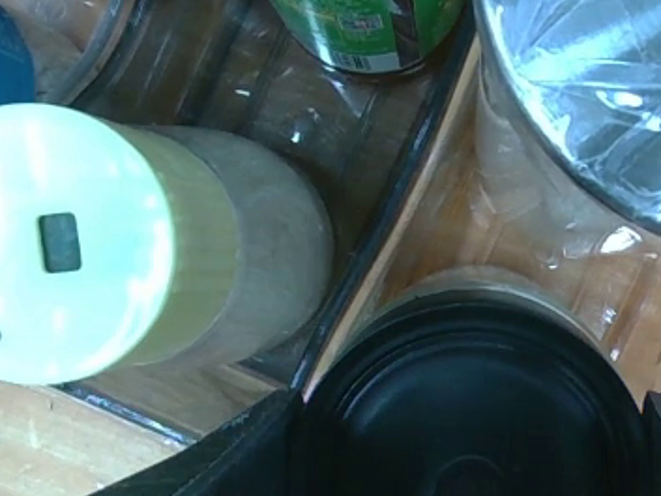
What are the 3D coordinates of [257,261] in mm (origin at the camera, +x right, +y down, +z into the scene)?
(-13, 3, 163)

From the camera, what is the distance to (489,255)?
0.786 ft

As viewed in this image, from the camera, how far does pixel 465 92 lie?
0.24m

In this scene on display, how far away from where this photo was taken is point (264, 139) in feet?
0.82

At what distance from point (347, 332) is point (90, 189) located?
0.387 feet

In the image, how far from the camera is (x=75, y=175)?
14.2 centimetres

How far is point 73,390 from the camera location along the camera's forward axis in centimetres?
25.9

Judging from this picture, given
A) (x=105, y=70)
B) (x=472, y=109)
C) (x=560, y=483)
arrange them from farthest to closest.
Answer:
1. (x=472, y=109)
2. (x=105, y=70)
3. (x=560, y=483)

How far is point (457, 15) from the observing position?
0.23 m

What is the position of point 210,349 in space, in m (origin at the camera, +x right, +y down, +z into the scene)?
(-0.024, 0.021, 0.175)

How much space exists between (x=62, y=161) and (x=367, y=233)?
11.5 centimetres

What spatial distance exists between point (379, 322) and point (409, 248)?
0.10 m

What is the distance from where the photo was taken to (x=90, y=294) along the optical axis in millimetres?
142

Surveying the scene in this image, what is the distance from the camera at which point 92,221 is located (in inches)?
5.58

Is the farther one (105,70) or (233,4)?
(233,4)

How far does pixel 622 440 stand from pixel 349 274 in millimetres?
128

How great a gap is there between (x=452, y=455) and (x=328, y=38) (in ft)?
0.38

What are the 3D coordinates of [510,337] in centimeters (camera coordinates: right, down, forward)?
(2.9, 1.5, 12.9)

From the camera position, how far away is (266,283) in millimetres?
171

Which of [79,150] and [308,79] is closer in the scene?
[79,150]

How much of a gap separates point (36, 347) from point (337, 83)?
0.13 metres

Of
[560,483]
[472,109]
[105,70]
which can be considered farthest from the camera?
[472,109]

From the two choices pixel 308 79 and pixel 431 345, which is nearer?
pixel 431 345
